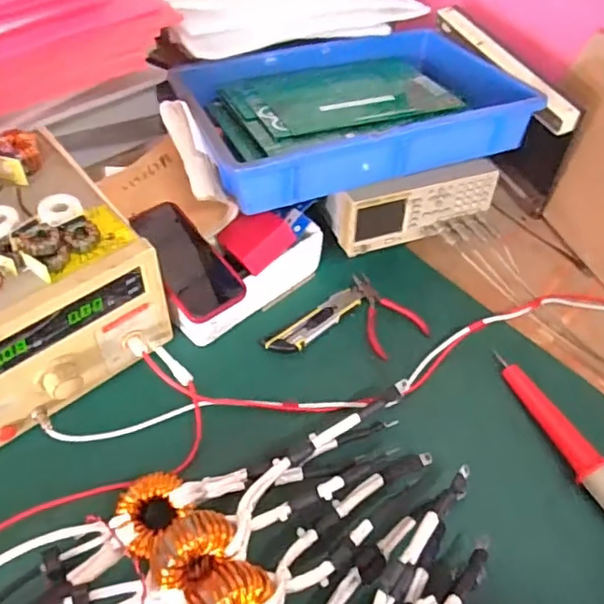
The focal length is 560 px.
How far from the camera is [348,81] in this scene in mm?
802

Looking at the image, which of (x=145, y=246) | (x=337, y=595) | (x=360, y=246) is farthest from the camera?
(x=360, y=246)

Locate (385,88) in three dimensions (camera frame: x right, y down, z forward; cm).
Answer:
(12.1, -30.9, 81.3)

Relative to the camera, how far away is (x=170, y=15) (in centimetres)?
72.7

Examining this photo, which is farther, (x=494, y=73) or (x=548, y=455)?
(x=494, y=73)

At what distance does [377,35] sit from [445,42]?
10.3 centimetres

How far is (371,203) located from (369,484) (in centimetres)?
33.0

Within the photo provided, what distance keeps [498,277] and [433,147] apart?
18.6cm

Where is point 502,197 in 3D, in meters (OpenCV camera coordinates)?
(0.313, -0.163, 0.879)

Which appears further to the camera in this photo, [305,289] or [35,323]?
[305,289]

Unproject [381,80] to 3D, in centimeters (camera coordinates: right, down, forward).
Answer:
(11.5, -32.3, 82.3)

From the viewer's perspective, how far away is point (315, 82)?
78.5 centimetres

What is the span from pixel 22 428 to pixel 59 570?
0.497ft

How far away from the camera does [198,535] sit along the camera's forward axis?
0.471 metres

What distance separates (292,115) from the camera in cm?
71.6

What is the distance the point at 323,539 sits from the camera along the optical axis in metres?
0.521

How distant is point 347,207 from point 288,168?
0.354 feet

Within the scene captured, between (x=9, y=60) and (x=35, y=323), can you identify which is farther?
(x=9, y=60)

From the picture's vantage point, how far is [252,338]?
0.703m

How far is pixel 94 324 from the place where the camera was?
56.9cm

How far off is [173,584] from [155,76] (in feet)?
2.036

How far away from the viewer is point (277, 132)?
69.6cm

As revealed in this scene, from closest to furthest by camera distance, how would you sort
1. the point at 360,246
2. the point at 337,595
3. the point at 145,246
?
the point at 337,595
the point at 145,246
the point at 360,246
